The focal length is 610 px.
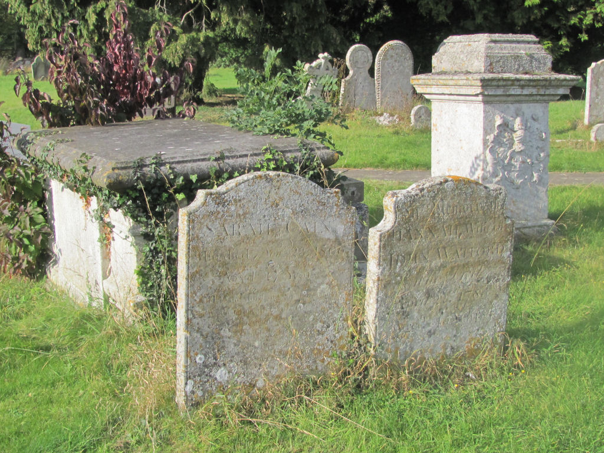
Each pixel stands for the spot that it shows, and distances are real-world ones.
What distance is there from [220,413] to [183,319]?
0.51 m

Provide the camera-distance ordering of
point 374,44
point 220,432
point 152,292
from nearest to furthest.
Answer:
point 220,432
point 152,292
point 374,44

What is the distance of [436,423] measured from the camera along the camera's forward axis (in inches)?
114

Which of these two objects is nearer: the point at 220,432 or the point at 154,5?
the point at 220,432

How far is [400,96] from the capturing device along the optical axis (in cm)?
1449

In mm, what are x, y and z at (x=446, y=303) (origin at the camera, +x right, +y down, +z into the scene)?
(798, 426, 3357)

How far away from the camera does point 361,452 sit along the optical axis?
269 cm

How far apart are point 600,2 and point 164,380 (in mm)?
22269

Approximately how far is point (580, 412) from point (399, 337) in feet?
3.08

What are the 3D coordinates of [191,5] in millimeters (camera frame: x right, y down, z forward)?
(-3489, -7005, 19250)

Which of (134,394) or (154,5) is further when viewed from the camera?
(154,5)

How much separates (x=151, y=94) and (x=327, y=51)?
14.1 meters

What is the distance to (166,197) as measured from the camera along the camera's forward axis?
377cm

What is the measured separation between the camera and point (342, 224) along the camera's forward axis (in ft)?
10.5

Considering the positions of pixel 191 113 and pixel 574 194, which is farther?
pixel 574 194

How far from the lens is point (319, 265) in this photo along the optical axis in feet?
10.4

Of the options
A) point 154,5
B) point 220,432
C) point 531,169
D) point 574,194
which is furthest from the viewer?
point 154,5

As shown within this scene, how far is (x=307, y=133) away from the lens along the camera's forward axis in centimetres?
471

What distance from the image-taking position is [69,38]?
555 centimetres

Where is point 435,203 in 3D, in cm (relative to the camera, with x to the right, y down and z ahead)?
(70, -12, 319)

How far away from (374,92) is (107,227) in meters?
11.8

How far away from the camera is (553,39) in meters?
22.6

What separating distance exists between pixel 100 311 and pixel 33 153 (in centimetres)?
149
